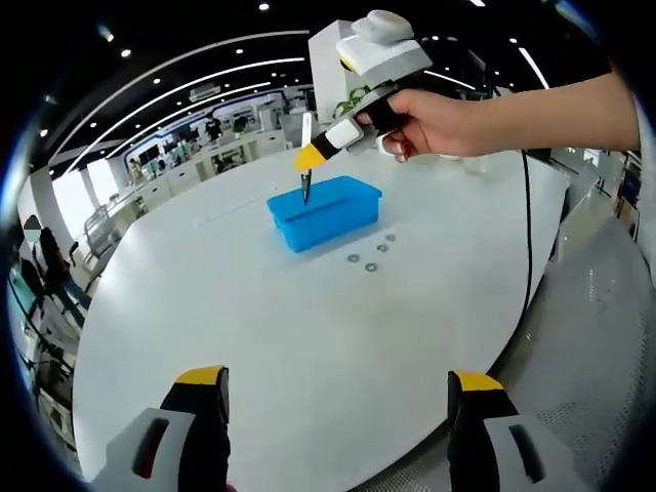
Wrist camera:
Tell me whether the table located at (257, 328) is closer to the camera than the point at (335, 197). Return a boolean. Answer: true
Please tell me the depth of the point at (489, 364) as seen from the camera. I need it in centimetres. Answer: 16.3
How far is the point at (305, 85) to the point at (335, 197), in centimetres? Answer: 558.6
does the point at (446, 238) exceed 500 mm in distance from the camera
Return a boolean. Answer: false
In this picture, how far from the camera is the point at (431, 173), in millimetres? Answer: 546
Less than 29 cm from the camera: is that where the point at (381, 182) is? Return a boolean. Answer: false
